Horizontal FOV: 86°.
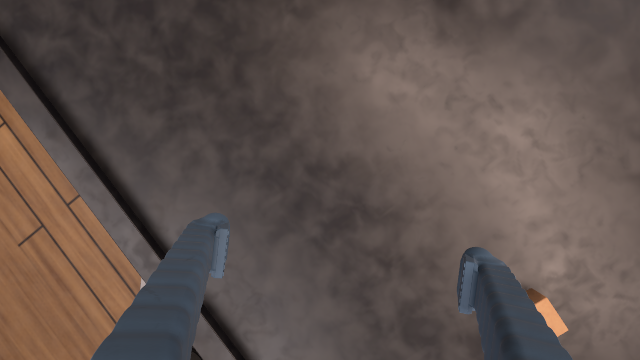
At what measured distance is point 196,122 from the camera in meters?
0.504

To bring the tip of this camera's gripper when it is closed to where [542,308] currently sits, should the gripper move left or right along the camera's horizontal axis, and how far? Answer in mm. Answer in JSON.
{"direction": "right", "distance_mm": 262}

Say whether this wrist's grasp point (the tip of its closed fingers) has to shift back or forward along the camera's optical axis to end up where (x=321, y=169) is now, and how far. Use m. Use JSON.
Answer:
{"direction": "forward", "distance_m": 0.197}

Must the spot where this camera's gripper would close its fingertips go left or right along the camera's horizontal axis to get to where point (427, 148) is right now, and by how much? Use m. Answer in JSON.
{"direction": "right", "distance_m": 0.131}

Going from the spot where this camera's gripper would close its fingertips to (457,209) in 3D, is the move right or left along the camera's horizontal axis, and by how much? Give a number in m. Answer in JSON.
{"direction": "right", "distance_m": 0.172}

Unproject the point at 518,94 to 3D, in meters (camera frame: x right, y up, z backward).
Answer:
(0.269, 0.116, -0.471)

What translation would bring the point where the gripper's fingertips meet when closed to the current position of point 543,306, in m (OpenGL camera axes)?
(0.263, -0.094, -0.142)

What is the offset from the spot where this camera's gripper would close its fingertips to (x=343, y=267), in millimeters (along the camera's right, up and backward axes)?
(15, -59, -198)

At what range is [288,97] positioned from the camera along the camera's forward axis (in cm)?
49.4

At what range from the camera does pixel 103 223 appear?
19.56 inches

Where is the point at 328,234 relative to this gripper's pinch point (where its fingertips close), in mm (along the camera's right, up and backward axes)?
(-6, -12, -198)

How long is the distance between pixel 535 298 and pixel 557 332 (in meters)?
0.046

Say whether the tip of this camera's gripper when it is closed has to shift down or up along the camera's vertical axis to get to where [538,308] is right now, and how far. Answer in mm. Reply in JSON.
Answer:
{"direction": "down", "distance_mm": 97}

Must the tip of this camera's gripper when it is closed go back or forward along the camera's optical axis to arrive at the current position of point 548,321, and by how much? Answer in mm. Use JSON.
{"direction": "forward", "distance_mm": 142}

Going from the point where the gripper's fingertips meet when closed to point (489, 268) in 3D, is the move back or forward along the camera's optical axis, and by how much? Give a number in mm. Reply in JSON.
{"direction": "back", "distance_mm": 48}

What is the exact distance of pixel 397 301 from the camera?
1.602 ft

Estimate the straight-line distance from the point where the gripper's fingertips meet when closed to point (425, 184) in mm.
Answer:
234

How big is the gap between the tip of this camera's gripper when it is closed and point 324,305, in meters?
0.231
